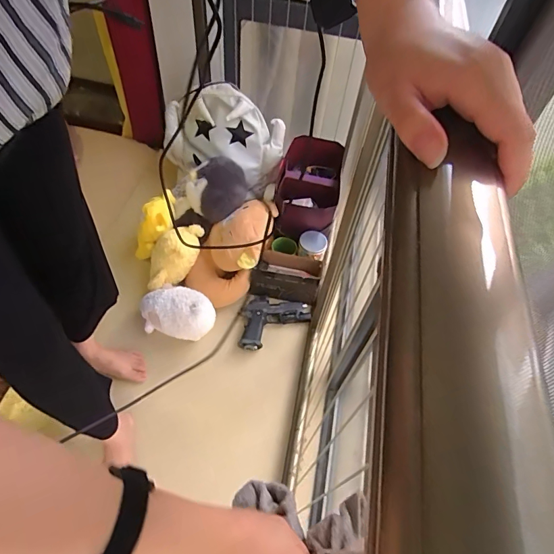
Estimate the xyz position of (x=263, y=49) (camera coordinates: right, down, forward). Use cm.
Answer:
(-6.2, -101.6, 172.2)

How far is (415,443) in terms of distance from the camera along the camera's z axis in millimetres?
128

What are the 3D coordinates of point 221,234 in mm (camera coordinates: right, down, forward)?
(-161, -123, 1125)

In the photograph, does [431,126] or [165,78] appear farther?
[165,78]

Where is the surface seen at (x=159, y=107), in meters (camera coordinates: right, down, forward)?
(-0.444, -0.644, 1.461)

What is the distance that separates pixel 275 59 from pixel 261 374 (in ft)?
4.669

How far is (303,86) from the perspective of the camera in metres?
1.782

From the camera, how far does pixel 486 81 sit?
198 millimetres

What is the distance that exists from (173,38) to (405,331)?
139.0cm

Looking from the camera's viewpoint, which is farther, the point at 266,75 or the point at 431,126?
the point at 266,75

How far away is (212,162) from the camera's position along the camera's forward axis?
1125 mm

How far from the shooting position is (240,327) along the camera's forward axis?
1143mm

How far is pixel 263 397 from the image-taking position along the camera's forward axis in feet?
3.382

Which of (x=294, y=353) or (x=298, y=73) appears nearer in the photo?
(x=294, y=353)

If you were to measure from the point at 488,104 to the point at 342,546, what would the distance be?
1.214 feet

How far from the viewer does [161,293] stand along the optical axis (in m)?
1.074

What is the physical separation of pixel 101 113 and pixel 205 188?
3.634ft

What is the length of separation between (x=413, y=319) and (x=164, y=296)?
3.218 ft

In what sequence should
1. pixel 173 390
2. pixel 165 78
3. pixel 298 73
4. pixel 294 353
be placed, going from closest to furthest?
pixel 173 390 < pixel 294 353 < pixel 165 78 < pixel 298 73

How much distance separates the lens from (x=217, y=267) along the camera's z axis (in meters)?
1.190

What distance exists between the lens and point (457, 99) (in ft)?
0.672

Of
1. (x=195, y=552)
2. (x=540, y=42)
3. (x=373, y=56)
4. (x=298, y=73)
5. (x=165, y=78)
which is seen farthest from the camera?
(x=298, y=73)

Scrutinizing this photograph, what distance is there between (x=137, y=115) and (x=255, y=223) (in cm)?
79.8
